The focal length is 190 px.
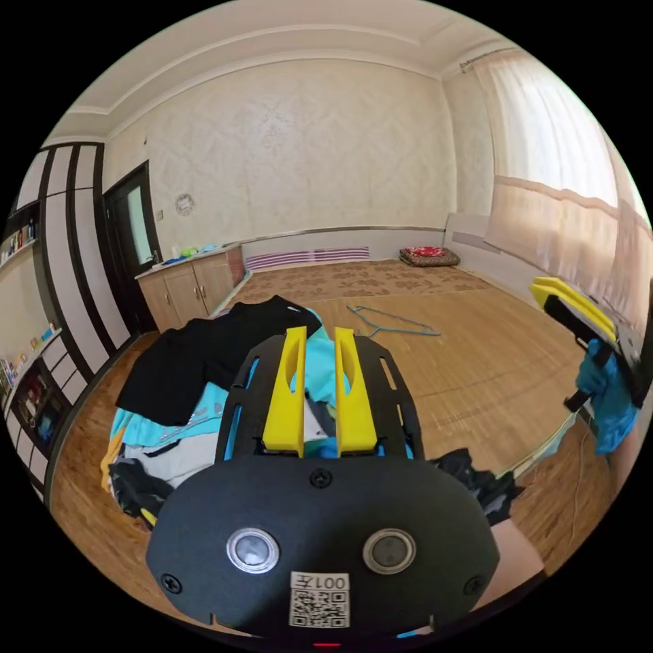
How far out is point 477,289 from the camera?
3.456 feet

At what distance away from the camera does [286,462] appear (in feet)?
0.163

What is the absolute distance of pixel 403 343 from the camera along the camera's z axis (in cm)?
65.4

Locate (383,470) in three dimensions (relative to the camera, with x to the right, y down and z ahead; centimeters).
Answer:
(1.7, 4.3, 4.8)

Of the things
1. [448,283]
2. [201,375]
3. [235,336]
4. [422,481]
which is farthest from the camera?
[448,283]

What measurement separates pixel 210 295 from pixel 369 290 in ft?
4.398

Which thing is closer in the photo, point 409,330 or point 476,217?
point 409,330

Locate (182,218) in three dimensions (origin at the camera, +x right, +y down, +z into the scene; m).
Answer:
(-1.503, -1.147, 1.421)

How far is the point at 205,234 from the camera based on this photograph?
1.544 meters

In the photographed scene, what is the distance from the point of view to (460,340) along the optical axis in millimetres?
637

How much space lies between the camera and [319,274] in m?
1.498

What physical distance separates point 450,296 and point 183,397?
129.3cm

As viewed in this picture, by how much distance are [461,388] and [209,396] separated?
0.660 m

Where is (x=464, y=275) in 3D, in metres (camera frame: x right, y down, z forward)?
(1.125, -0.455, 1.314)

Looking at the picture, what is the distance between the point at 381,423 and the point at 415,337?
68.7 cm

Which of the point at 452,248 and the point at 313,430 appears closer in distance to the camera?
the point at 313,430

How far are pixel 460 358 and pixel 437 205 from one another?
6.119 feet

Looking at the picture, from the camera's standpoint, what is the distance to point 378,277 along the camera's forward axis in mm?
1343

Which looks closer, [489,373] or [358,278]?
[489,373]

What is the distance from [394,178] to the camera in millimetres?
1420

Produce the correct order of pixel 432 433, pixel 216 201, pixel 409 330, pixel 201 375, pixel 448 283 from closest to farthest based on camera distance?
pixel 432 433
pixel 201 375
pixel 409 330
pixel 448 283
pixel 216 201

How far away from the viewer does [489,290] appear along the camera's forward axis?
1.031m

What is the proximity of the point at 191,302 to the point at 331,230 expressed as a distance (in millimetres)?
1476
